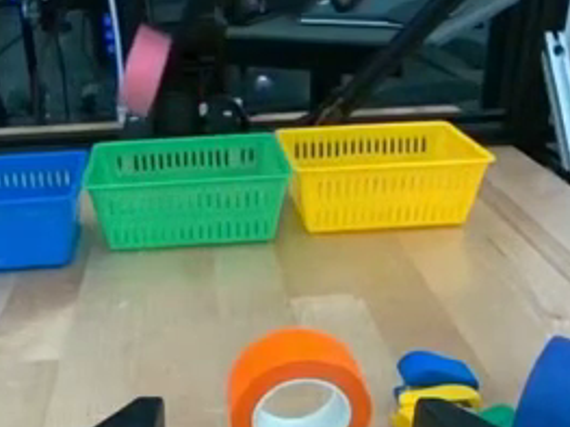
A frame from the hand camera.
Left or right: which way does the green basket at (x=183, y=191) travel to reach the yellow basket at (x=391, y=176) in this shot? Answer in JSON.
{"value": "right"}
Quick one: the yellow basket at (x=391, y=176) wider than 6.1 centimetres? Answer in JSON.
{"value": true}
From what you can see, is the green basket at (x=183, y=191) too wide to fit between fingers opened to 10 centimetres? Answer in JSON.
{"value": true}
